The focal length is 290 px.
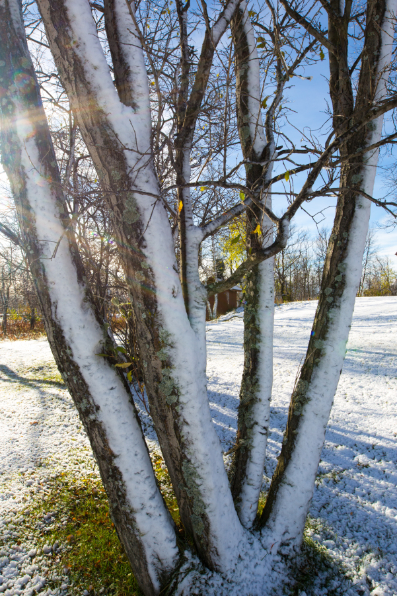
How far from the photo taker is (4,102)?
1.77 metres

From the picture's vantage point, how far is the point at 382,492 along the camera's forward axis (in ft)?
10.9

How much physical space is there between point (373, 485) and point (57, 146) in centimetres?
605

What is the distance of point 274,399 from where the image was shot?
5410 mm

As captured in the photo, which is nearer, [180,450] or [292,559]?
[180,450]

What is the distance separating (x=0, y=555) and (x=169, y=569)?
5.62 feet

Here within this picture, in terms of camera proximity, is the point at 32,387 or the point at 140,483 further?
the point at 32,387

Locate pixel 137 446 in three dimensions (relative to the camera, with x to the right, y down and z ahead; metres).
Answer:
(-0.41, 1.00, 2.07)

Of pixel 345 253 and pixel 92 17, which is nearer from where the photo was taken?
pixel 92 17

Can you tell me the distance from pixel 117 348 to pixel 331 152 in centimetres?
186

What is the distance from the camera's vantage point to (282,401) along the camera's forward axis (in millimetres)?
5312

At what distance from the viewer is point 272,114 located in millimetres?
2369

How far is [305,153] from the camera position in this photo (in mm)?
2182

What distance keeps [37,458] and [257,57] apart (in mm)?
5319

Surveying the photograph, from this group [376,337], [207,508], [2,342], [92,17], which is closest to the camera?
[92,17]

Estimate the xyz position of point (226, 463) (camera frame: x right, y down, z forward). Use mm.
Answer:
(378, 2165, 3994)

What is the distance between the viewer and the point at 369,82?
78.9 inches

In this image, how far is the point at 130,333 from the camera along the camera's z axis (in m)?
2.50

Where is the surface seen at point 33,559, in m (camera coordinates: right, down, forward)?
(-1.47, 2.32, 2.77)

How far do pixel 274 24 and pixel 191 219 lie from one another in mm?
1811

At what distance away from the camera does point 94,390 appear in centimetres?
195

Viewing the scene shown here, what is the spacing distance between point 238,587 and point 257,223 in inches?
106

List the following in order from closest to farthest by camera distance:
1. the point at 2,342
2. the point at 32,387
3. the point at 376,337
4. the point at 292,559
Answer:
the point at 292,559
the point at 32,387
the point at 376,337
the point at 2,342
